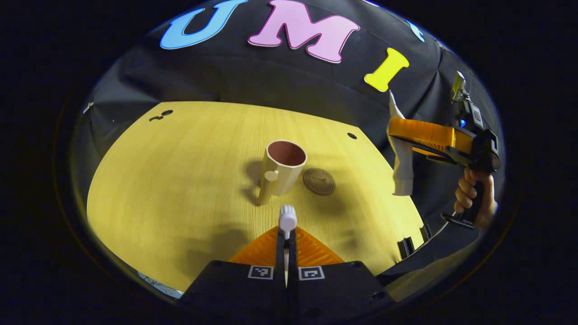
The toothbrush located at x=287, y=220 has a depth from the camera of 11.1 centimetres.
For the round coaster located at x=319, y=181 versus the desk located at x=171, y=180, closer to the camera is the desk.
Of the cup located at x=281, y=169 and pixel x=256, y=123, the one with the larger depth is pixel x=256, y=123.
Seen from the camera, pixel x=178, y=221 lies at a depth of 18.4 centimetres.
The distance of the cup located at x=281, y=169 from pixel x=282, y=129 is about 29.9 centimetres.
The depth of pixel x=349, y=105 minus the depth of pixel x=342, y=171 comes out to 15.9 centimetres.
Of pixel x=274, y=241 and pixel x=197, y=182, the one with the larger depth is pixel x=197, y=182.
Pixel x=282, y=129 has a depth from the camera of 49.3 centimetres.
